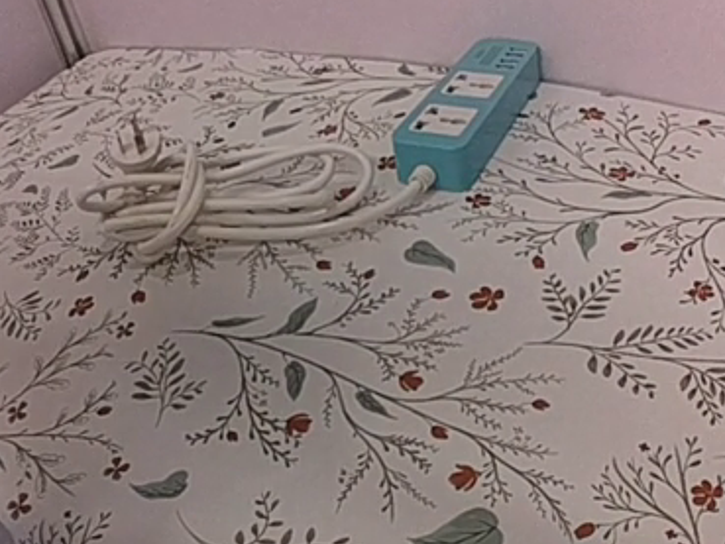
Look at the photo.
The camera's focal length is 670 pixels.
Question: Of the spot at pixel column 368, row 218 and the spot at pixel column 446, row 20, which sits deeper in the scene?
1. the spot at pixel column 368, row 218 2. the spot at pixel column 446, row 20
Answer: 2

